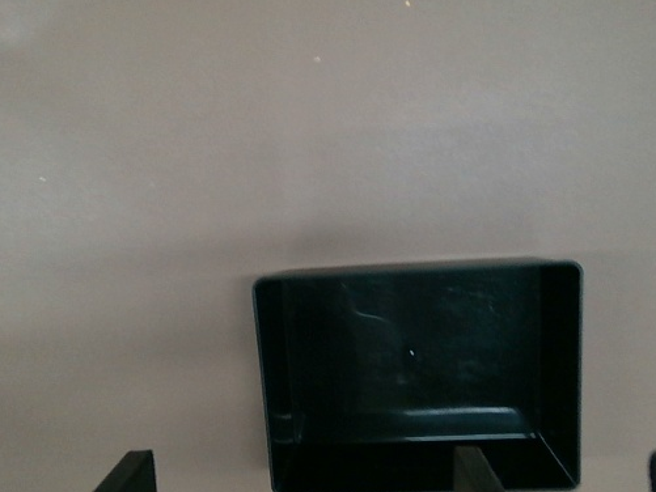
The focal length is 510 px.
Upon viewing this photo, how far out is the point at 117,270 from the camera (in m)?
0.641

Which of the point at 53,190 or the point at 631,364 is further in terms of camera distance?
the point at 53,190

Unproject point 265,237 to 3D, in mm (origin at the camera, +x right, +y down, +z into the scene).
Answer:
(-76, -10, 615)

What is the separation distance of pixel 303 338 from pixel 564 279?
30.6cm

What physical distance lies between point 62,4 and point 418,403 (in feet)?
2.101

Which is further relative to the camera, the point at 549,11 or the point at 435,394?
the point at 435,394

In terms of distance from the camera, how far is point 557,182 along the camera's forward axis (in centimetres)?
56.7

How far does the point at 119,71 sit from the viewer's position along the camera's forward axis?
0.613 meters

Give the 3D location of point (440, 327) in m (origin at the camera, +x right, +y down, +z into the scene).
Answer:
(0.135, 0.098, 0.600)

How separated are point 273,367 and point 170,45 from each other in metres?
0.392

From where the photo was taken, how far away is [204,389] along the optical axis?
0.646 meters

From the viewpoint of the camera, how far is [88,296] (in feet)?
2.131

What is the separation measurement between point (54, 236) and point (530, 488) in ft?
2.092

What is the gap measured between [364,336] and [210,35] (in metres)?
0.396

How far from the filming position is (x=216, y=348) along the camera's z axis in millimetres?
638

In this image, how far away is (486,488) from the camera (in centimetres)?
11.9

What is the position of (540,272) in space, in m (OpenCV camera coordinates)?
(0.245, 0.031, 0.578)

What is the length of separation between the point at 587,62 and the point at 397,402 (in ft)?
1.458

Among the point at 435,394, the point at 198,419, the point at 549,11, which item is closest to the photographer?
the point at 549,11

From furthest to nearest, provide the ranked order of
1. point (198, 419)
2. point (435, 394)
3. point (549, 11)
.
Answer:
point (198, 419), point (435, 394), point (549, 11)

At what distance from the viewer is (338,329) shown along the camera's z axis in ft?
2.018

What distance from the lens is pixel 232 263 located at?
2.044 ft
